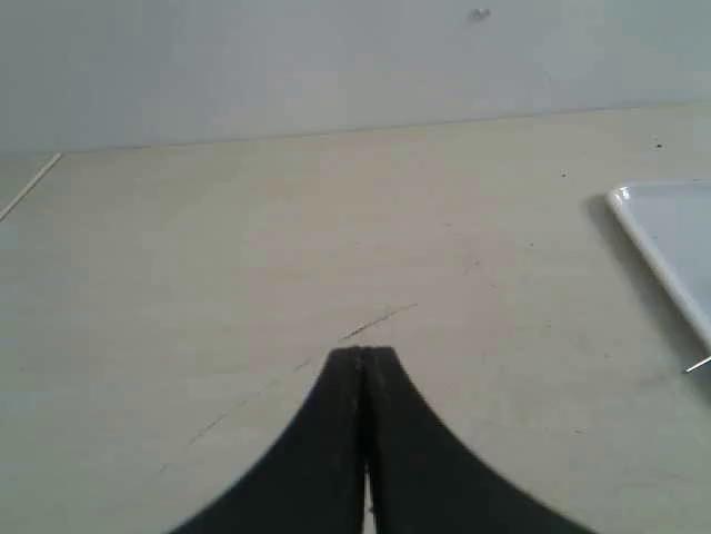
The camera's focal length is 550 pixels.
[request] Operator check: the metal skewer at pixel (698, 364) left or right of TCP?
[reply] Right
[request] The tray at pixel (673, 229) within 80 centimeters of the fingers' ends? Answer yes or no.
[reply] Yes
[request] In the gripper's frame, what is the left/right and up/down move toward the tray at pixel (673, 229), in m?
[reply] 0.257 meters right and 0.075 meters down
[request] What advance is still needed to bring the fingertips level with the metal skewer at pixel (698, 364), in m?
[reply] 0.186 meters
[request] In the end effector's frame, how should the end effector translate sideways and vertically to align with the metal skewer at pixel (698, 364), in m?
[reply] 0.206 meters right and 0.114 meters down
